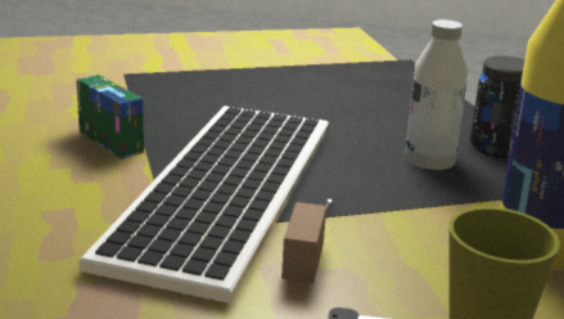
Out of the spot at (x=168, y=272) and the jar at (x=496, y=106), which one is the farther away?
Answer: jar at (x=496, y=106)
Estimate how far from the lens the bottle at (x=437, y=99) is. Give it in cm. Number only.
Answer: 81.9
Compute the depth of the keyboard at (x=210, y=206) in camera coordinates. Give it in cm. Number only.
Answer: 72.1
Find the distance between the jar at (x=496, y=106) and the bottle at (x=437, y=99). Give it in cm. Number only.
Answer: 8.2
